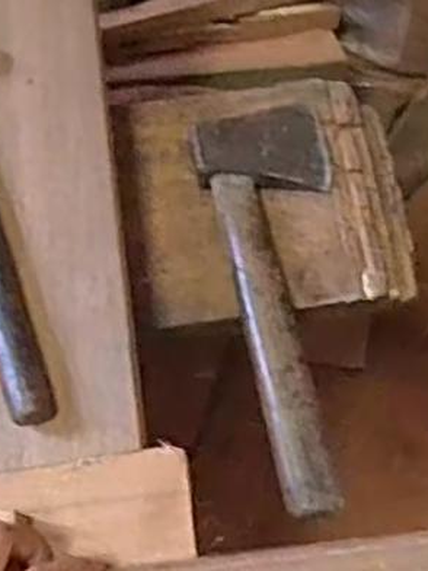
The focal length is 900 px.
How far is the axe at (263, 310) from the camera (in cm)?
65.7
